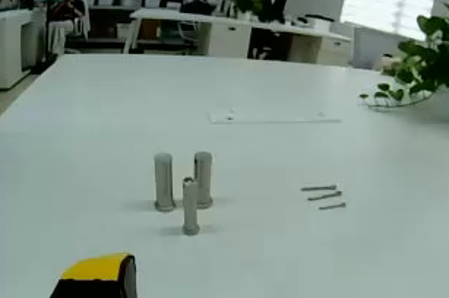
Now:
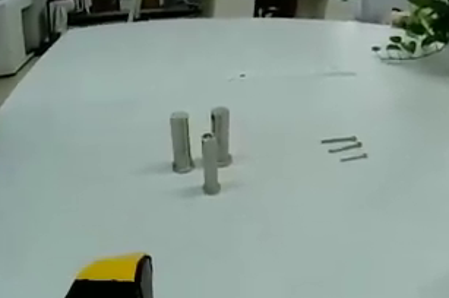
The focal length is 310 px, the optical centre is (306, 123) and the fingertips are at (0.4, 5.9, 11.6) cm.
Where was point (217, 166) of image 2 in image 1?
[197, 209]
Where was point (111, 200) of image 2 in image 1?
[93, 232]
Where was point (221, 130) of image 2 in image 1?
[203, 174]
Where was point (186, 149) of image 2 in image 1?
[168, 189]
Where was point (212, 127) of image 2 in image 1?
[195, 171]
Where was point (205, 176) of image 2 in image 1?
[185, 217]
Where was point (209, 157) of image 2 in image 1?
[190, 199]
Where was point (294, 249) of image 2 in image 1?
[268, 292]
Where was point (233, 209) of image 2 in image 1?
[212, 249]
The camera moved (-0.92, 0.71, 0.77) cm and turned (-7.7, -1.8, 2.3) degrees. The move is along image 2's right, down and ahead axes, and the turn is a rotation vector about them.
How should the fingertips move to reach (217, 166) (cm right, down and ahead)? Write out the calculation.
Match in image 1: (197, 209)
Lens distortion: too large to triangulate
Depth ≈ 28.8 cm
Right of the camera ≈ -8.6 cm
Down from the camera ≈ 4.1 cm
Offset = (right, down, depth) − fingertips = (-8.6, 4.1, 28.8) − (0.4, 5.9, 11.6) = (-9.0, -1.8, 17.2) cm
Would closing now pinch that exact spot? no
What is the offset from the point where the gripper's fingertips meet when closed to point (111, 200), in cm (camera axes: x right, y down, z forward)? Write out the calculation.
Match in image 1: (93, 232)
Lens distortion: too large to triangulate
Depth ≈ 25.6 cm
Right of the camera ≈ -19.3 cm
Down from the camera ≈ 7.6 cm
Offset = (right, down, depth) − fingertips = (-19.3, 7.6, 25.6) − (0.4, 5.9, 11.6) = (-19.7, 1.7, 14.0) cm
Would closing now pinch that exact spot? no
